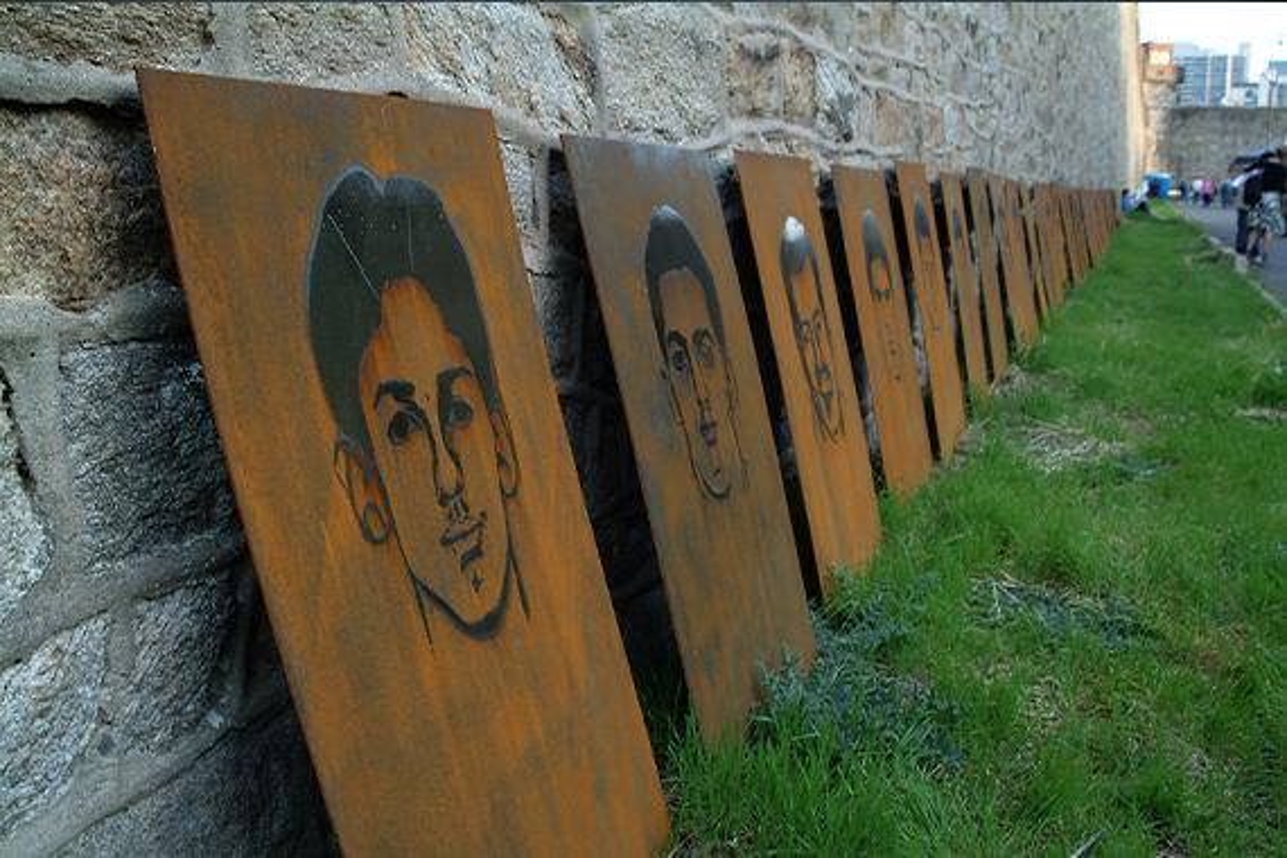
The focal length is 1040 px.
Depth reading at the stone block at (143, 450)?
1.34 m
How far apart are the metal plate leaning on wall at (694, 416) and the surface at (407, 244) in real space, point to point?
0.75 m
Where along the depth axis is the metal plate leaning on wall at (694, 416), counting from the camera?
2.09 m
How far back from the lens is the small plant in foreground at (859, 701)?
1.96 m
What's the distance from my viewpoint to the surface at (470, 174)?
1.67 m
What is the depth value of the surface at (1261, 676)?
2.16 m
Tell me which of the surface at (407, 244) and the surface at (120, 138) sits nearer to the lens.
The surface at (120, 138)
